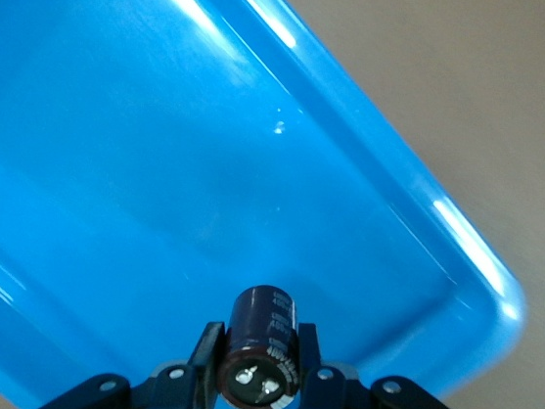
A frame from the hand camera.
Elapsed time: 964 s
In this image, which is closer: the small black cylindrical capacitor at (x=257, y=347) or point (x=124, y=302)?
small black cylindrical capacitor at (x=257, y=347)

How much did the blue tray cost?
The photo doesn't show the tray's price, so I can't tell.

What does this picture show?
A black gripper holds a dark cylindrical capacitor over a shiny blue plastic tray resting on a brownish-grey surface.

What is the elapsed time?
964 seconds

